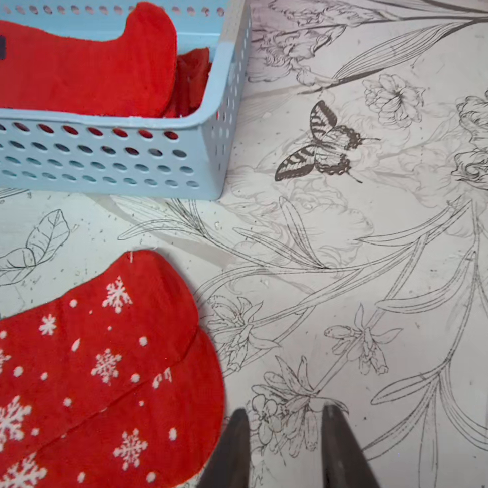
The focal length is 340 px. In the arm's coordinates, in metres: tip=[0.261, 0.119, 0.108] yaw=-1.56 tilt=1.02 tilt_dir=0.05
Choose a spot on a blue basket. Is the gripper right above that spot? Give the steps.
Blue basket: at (20, 158)
Going straight down, the gripper lands at: (295, 443)
Gap right in the image: about -0.179 m
Gap up in the image: about 0.149 m
Image right, in the arm's axes = (cos(yaw), sin(yaw)) = (cos(-1.56), sin(-1.56)) = (0.011, -1.000)
Image up, in the arm's axes = (-sin(yaw), cos(yaw)) = (1.000, 0.011)
Move = gap right * image right + gap up * image up = -0.179 * (0.011, -1.000) + 0.149 * (1.000, 0.011) = (0.147, 0.181) m
Target = tip + move = (0.261, 0.119) + (0.147, 0.181) = (0.408, 0.300) m
Length of the move = sqrt(0.147^2 + 0.181^2) = 0.233 m
Lined up (within 0.02 m)? 0.233 >= 0.02, so no
